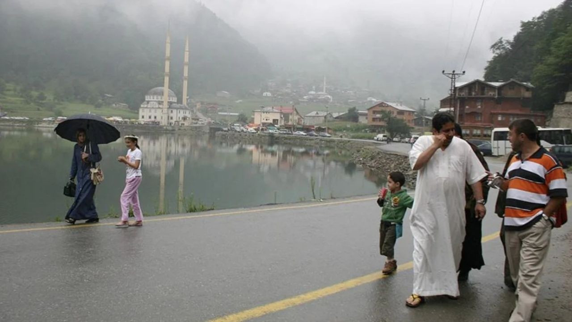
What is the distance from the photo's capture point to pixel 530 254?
10.7 ft

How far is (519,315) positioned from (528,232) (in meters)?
0.60

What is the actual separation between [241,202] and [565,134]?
78.8 ft

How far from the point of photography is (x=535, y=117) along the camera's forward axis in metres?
48.2

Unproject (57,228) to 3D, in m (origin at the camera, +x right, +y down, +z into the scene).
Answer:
(-3.16, 0.93, 6.12)

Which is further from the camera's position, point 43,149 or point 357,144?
point 357,144

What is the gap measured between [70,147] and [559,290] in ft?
168

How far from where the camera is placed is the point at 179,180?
26.0 metres

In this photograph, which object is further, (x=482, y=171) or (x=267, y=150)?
(x=267, y=150)

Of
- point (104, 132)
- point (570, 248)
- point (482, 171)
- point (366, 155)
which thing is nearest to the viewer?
point (482, 171)

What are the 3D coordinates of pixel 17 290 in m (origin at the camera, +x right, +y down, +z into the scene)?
(-2.26, 1.08, 3.73)

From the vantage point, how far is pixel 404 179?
14.9 feet

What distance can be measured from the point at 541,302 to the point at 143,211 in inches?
500

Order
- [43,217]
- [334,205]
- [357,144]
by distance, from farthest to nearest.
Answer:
[357,144] → [43,217] → [334,205]

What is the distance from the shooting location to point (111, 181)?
77.5 feet

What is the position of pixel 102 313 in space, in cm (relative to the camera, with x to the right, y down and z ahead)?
(-138, 114, 331)

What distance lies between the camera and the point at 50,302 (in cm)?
347

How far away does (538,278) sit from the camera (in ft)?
10.5

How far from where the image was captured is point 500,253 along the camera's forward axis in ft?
18.1

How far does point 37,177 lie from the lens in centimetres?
2464

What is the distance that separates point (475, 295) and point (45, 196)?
19076 mm

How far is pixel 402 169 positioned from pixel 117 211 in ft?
62.6

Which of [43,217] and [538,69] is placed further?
[538,69]
